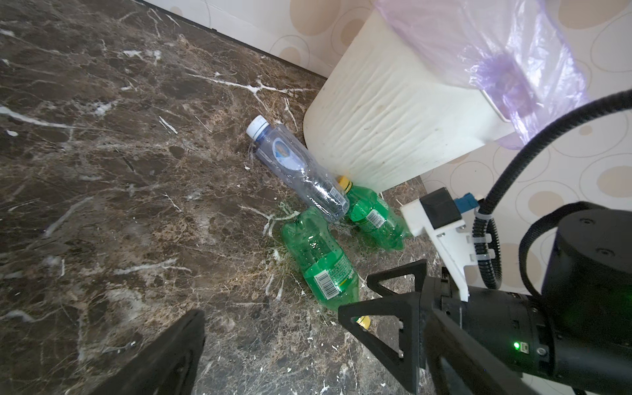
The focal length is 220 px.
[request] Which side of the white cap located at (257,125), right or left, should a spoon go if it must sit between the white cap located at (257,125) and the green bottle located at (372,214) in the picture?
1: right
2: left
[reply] 1: right
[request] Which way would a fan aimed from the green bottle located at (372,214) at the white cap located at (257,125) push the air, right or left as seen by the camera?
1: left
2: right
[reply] 1: left
